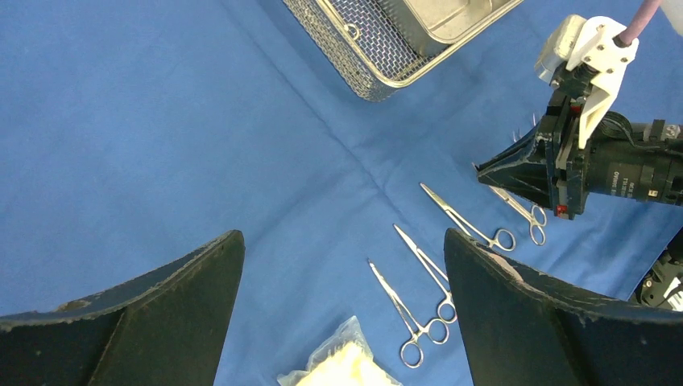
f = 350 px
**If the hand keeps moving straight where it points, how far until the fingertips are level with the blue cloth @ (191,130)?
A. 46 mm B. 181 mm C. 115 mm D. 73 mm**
B.

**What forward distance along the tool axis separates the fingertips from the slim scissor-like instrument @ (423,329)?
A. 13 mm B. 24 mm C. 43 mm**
C.

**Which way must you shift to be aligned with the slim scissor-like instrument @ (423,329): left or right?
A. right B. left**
A.

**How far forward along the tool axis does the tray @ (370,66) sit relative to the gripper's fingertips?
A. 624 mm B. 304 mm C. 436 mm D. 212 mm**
D.

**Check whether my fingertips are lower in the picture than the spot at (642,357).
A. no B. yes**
A.

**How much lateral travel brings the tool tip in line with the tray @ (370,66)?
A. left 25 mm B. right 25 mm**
B.

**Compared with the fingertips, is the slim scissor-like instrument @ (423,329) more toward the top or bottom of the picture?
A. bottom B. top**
A.

